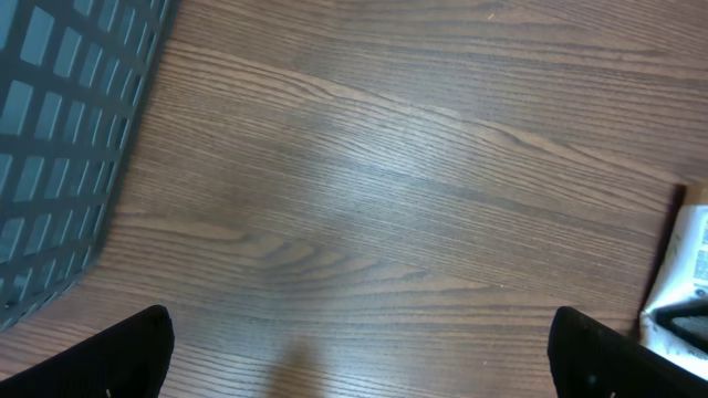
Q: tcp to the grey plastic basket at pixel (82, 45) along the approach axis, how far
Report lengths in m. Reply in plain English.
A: Along where the gripper points, the separation between its tips and the grey plastic basket at pixel (82, 45) is 0.149 metres.
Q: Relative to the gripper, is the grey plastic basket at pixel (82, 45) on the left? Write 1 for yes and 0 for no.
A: 1
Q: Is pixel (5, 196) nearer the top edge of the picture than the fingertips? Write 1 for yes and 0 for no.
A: 1.
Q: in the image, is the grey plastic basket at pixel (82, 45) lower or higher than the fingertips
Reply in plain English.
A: The grey plastic basket at pixel (82, 45) is higher in the image.
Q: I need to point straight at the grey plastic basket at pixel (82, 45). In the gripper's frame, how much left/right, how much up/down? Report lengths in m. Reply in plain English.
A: The sideways and vertical offset from the gripper's axis to the grey plastic basket at pixel (82, 45) is 0.154 metres left and 0.062 metres up.
